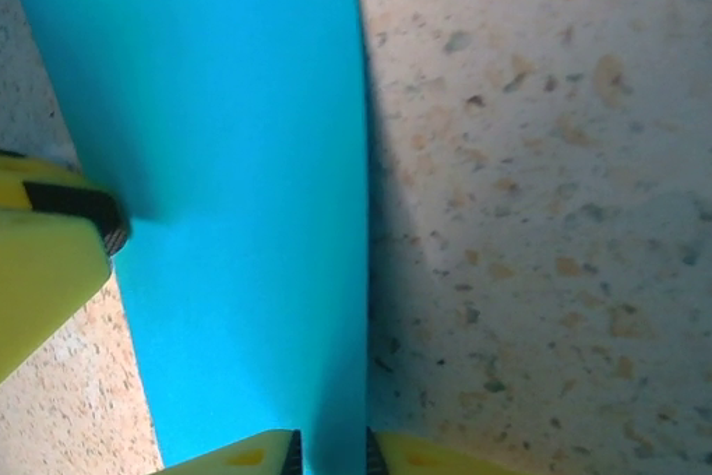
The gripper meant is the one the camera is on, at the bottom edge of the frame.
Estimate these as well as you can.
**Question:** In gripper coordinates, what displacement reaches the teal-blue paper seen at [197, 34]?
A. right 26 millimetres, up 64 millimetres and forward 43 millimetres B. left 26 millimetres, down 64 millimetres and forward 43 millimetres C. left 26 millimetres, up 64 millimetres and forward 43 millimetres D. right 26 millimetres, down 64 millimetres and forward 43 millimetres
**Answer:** C. left 26 millimetres, up 64 millimetres and forward 43 millimetres

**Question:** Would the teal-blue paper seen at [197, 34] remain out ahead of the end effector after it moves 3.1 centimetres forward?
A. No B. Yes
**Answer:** B. Yes

